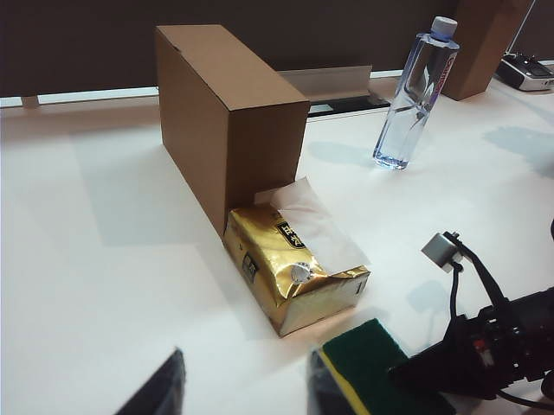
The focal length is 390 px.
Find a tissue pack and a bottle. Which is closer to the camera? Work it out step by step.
Tissue pack: pixel (293, 290), depth ≈ 35.9 cm
Bottle: pixel (434, 52), depth ≈ 54.8 cm
Comparison: 35.9 < 54.8
Answer: tissue pack
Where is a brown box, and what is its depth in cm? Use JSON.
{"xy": [234, 117], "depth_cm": 36.5}
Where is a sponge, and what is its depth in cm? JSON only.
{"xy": [358, 358], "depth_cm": 36.6}
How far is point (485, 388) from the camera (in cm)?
30.2
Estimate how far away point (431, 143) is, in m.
0.768
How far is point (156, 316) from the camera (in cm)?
37.7
